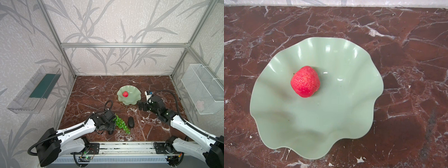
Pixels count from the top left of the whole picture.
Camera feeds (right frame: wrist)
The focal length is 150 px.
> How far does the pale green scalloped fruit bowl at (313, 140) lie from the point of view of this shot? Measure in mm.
241 millimeters
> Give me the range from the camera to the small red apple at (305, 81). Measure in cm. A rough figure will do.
29 centimeters
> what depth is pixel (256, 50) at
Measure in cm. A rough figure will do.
43 centimeters
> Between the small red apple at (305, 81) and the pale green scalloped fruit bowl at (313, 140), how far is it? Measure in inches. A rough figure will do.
4 inches
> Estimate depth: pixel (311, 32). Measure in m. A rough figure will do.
0.45 meters
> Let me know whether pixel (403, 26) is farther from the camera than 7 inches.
yes
